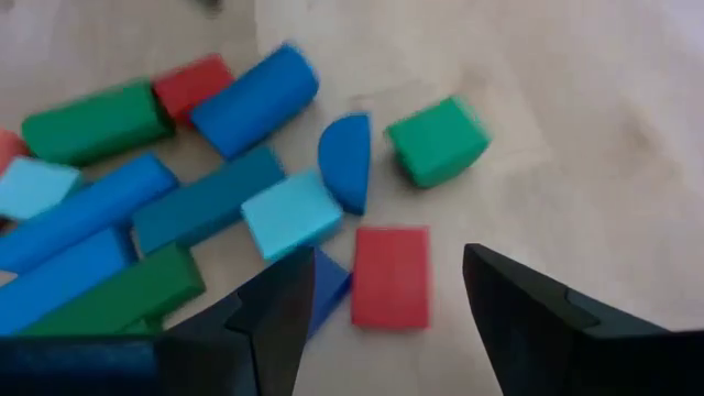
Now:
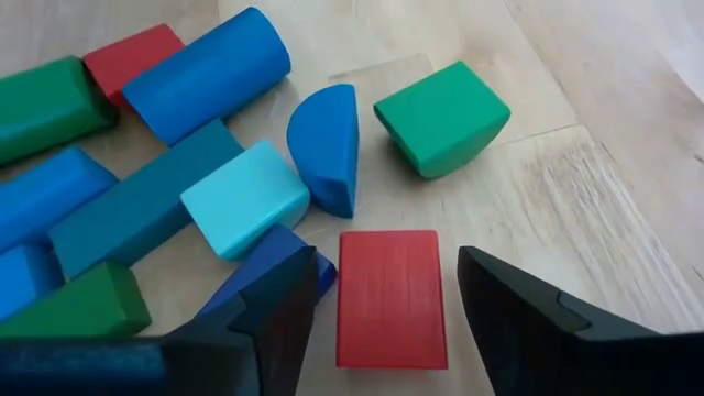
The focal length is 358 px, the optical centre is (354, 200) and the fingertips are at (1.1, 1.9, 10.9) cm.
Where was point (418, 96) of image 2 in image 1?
[418, 125]
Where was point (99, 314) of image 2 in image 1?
[167, 282]
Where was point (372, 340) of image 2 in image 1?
[378, 307]
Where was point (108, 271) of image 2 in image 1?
[176, 250]
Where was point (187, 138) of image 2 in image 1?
[243, 156]
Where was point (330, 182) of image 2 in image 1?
[350, 191]
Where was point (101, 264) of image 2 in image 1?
[171, 245]
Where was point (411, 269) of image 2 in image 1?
[408, 256]
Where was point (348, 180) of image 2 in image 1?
[362, 191]
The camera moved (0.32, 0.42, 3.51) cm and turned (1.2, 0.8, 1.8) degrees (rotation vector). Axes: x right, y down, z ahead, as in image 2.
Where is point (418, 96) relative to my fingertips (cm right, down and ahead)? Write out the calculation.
Match in image 1: (418, 125)
Lens distortion: small
Without the rotation = (418, 125) rotated by (-1.2, -0.8, -1.8) degrees = (410, 131)
Shift in y = 131 − 96 = 35 px
Pixels from centre = 131 − 200 = -69 px
Depth = (focal length × move down − pixels from centre × move ahead) / shift = (358 × 0.42 − (-69) × 3.51) / 35 = (150.36 − (-242.19)) / 35 = 392.55 / 35 = 11.2 cm
Right of the camera = (x − centre x) × depth / focal length = (418 − 354) × 11.2 / 358 = 2.0 cm
Down from the camera = (y − centre y) × depth / focal length = (96 − 200) × 11.2 / 358 = -3.3 cm
Offset = (right, down, depth) − fingertips = (2.0, -3.3, 11.2) − (1.1, 1.9, 10.9) = (0.9, -5.2, 0.3) cm
Between the fingers? no
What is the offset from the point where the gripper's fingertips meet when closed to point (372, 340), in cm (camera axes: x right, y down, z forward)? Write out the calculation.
Match in image 1: (378, 307)
Lens distortion: small
Without the rotation = (378, 307) rotated by (-1.2, -0.8, -1.8) degrees = (377, 314)
Shift in y = 314 − 340 = -26 px
Pixels from centre = 314 − 200 = 114 px
Depth = (focal length × move down − pixels from centre × move ahead) / shift = (358 × 0.42 − 114 × 3.51) / (-26) = (150.36 − 400.14) / (-26) = -249.78 / (-26) = 9.6 cm
Right of the camera = (x − centre x) × depth / focal length = (372 − 354) × 9.6 / 358 = 0.5 cm
Down from the camera = (y − centre y) × depth / focal length = (340 − 200) × 9.6 / 358 = 3.8 cm
Offset = (right, down, depth) − fingertips = (0.5, 3.8, 9.6) − (1.1, 1.9, 10.9) = (-0.6, 1.9, -1.3) cm
Between the fingers? maybe
